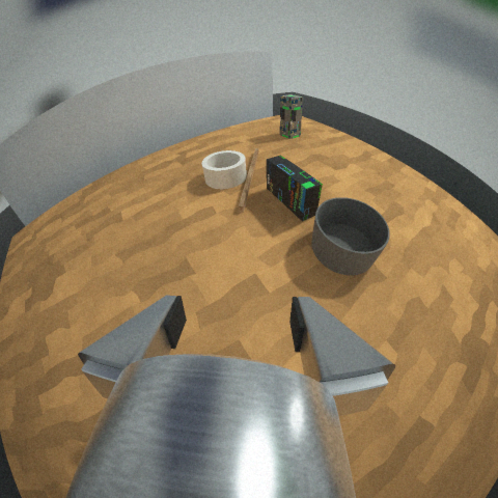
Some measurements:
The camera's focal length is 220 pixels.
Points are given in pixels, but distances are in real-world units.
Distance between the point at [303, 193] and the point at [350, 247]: 120 millimeters
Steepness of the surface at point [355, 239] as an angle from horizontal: 0 degrees
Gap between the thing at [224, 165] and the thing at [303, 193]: 59 millimeters
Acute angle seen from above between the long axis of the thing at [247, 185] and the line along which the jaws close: 83 degrees
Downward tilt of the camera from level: 50 degrees
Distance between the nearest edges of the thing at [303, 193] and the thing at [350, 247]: 25 millimeters
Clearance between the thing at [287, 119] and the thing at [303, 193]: 273 millimeters
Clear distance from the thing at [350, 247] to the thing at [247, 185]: 136 millimeters
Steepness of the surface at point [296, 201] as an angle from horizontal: 90 degrees
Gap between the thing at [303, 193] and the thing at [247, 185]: 36 millimeters
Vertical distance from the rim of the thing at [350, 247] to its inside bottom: 56 millimeters
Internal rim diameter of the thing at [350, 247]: 115 millimeters
